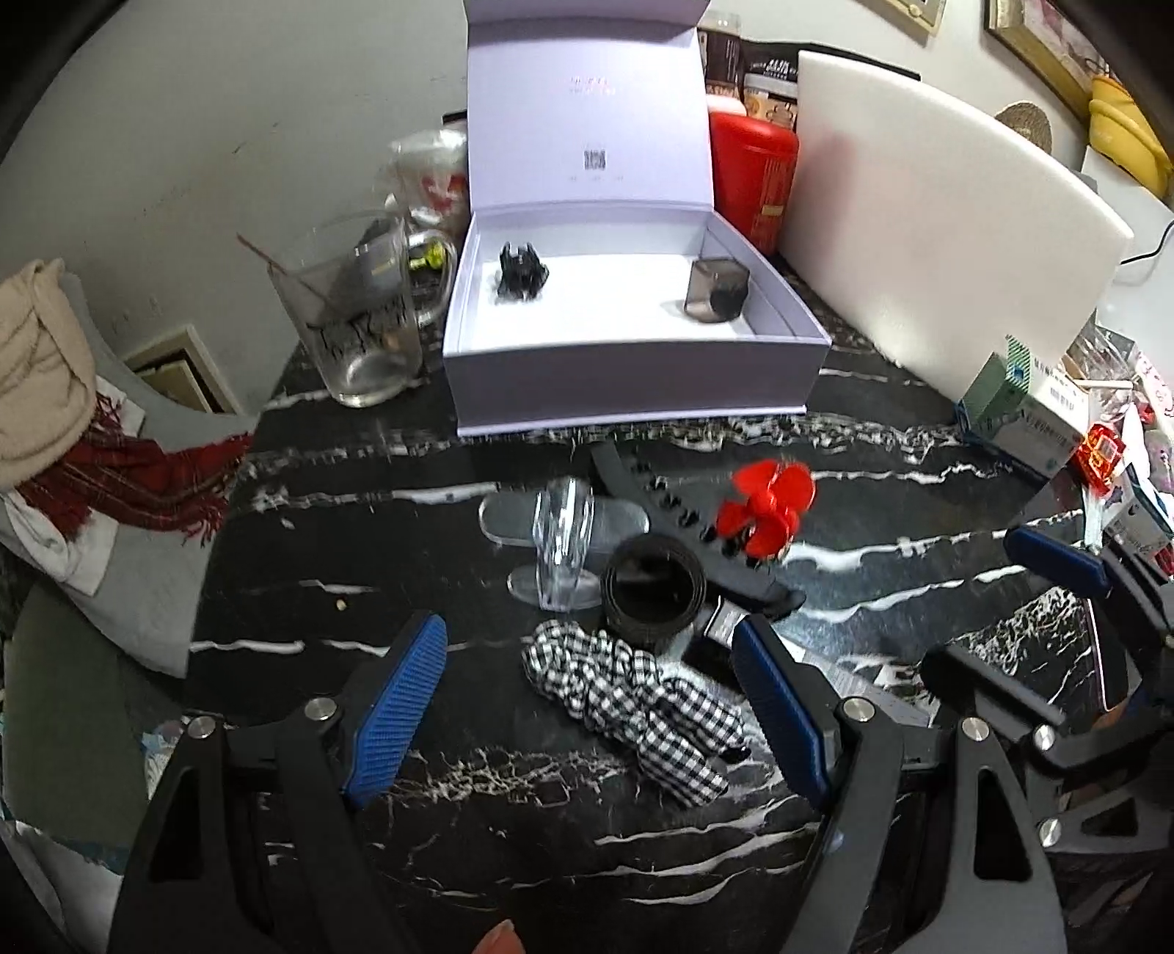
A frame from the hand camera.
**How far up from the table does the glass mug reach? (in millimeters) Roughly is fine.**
111

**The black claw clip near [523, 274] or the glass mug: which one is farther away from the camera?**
black claw clip

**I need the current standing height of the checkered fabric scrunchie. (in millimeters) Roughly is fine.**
29

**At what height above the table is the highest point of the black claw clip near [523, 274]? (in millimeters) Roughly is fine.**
31

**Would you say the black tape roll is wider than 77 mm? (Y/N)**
N.

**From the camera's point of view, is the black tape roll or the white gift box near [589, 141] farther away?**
white gift box

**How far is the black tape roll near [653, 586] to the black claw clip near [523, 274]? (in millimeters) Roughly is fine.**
272

